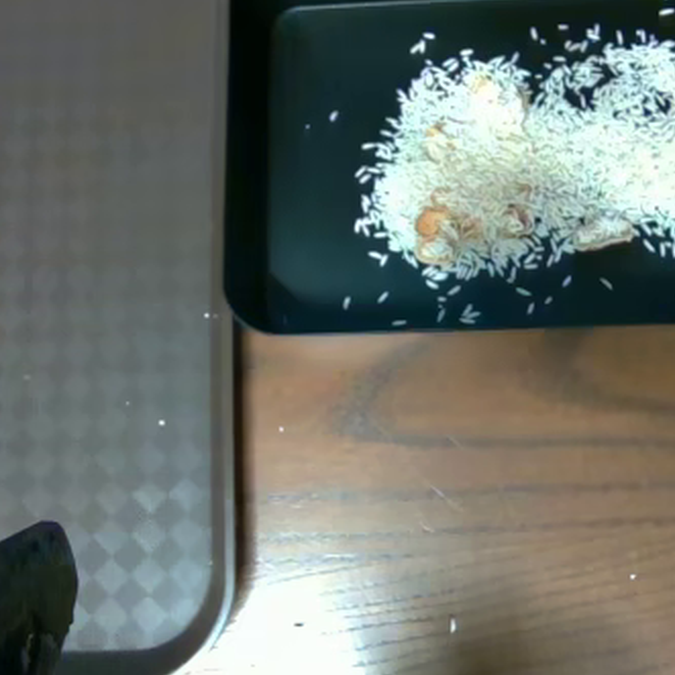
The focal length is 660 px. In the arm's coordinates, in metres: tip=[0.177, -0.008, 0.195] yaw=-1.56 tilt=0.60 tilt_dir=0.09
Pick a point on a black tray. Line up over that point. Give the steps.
Black tray: pixel (323, 35)
Spot straight below the gripper: (417, 496)
Offset right in the picture ≈ -0.048 m
Offset up in the picture ≈ 0.226 m
Picture right, in the arm's axes = (cos(yaw), sin(yaw)) = (cos(-1.56), sin(-1.56)) = (0.011, -1.000)
Picture up, in the arm's axes = (-sin(yaw), cos(yaw)) = (1.000, 0.011)
Move = offset right · picture right + offset up · picture up = -0.048 · (0.011, -1.000) + 0.226 · (1.000, 0.011) = (0.225, 0.050) m
Target = tip + move = (0.177, -0.008) + (0.225, 0.050) = (0.402, 0.042) m
Distance to move = √(0.225² + 0.050²) = 0.230 m
Lined up to begin with (within 0.02 m)? 0.230 ≥ 0.02, so no
